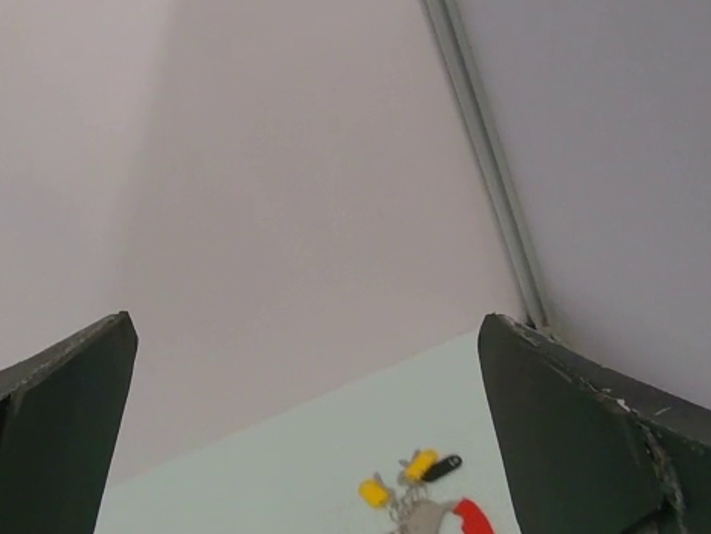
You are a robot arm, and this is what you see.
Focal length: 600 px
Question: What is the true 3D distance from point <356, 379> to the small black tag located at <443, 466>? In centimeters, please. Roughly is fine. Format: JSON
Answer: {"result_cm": 24}

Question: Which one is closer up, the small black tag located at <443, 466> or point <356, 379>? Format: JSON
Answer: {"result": "small black tag located at <443, 466>"}

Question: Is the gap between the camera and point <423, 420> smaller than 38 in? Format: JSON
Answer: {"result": true}

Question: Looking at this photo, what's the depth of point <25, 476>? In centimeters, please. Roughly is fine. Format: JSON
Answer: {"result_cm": 9}

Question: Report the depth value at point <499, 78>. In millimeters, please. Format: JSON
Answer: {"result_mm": 670}

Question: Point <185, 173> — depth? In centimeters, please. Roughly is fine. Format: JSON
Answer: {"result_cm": 73}

